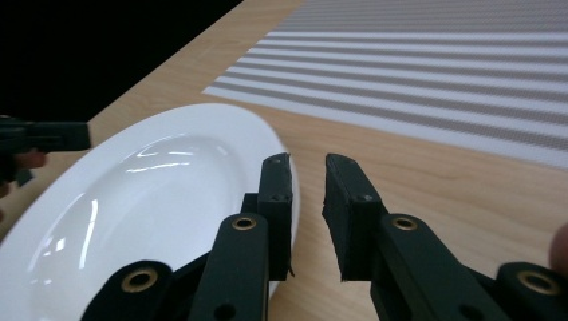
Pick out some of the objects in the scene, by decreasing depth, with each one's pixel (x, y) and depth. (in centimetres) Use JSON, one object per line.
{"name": "white plate", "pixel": [161, 187], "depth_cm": 24.4}
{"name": "striped placemat", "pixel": [489, 76], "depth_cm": 23.7}

